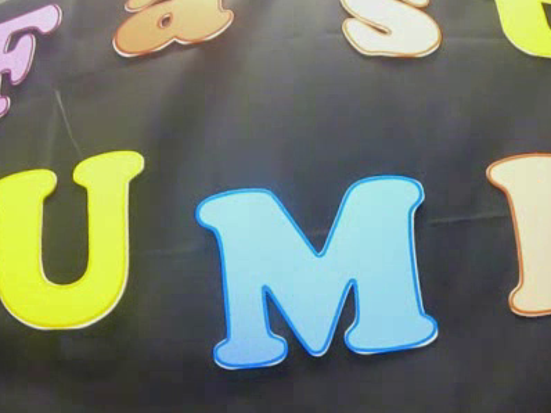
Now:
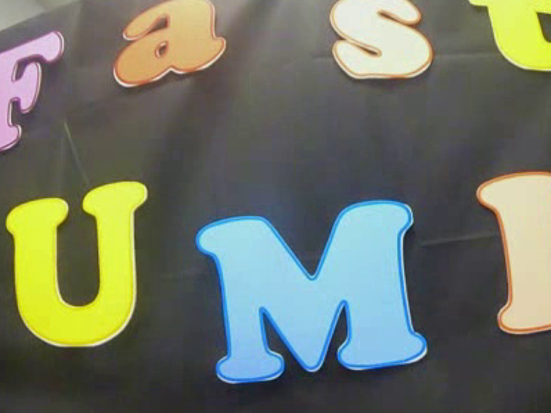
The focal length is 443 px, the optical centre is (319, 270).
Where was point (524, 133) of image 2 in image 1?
[531, 116]
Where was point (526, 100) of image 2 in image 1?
[533, 84]
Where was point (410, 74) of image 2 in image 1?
[419, 53]
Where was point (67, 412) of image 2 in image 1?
[47, 403]
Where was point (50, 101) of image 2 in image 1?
[43, 72]
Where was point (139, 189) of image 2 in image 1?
[135, 159]
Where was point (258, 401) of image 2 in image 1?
[257, 389]
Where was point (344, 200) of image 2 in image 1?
[353, 174]
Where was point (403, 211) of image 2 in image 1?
[414, 187]
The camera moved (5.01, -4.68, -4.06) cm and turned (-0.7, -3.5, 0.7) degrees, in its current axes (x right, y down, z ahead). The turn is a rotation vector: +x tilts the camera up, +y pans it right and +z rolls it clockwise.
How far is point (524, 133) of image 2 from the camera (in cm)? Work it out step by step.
In image 1: (531, 116)
Lens distortion: too large to triangulate
Depth ≈ 67.0 cm
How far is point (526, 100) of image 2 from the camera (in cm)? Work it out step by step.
In image 1: (533, 84)
Lens distortion: too large to triangulate
Depth ≈ 67.2 cm
